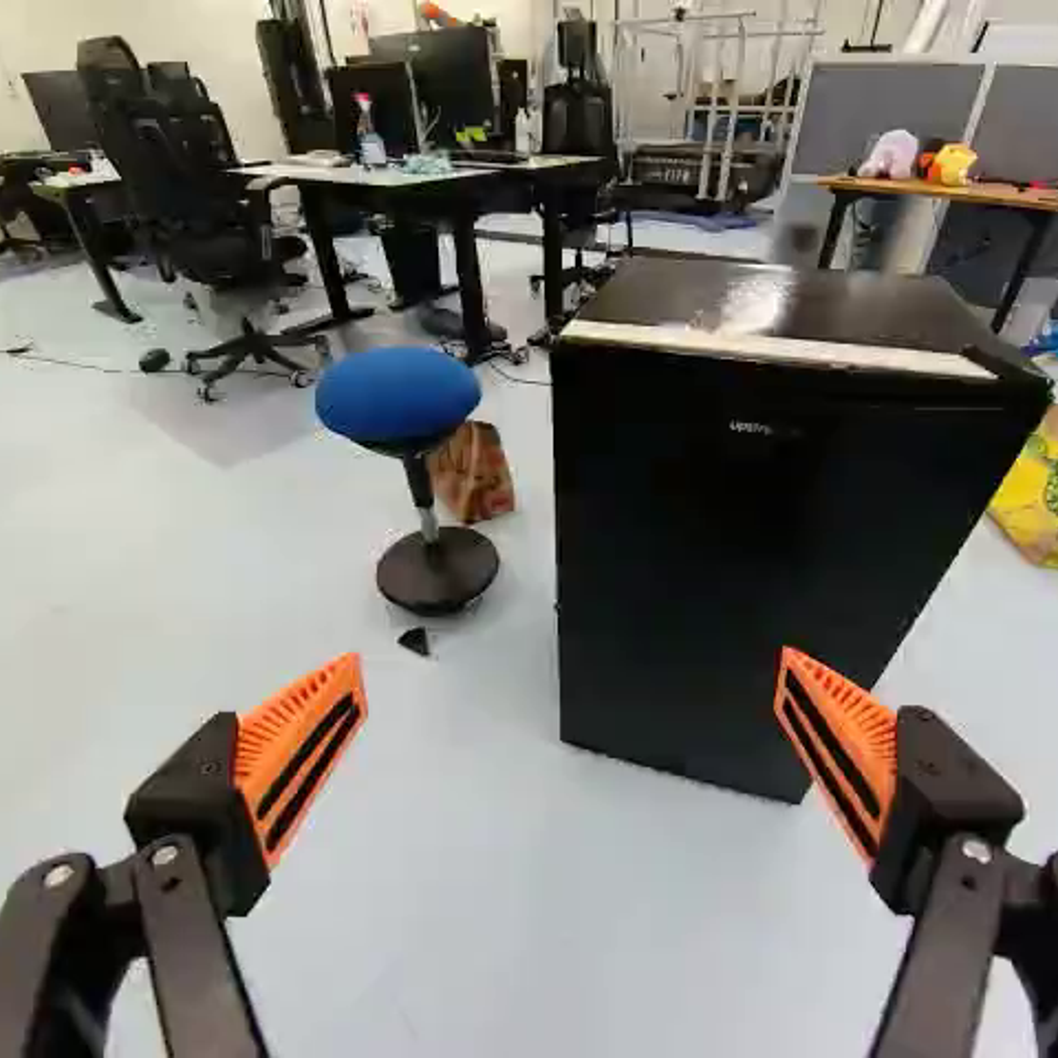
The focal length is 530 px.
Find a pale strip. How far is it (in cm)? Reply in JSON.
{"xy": [787, 344], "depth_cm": 53.8}
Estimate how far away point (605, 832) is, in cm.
93.6
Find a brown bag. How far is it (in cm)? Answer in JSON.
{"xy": [474, 472], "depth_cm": 148.3}
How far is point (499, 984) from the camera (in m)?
0.769
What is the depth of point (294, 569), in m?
1.466
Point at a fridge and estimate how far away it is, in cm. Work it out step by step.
Position in the image: (765, 552)
Endpoints: (552, 390), (920, 612)
Size in the image = √((920 − 552)² + (612 − 390)²) = 430 px
Physical size ≈ 50.6 cm
Depth = focal length × physical size / size in the image = 530 × 50.6 / 430 = 62.4 cm
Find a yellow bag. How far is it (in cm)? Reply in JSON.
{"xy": [1056, 490], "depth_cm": 140.9}
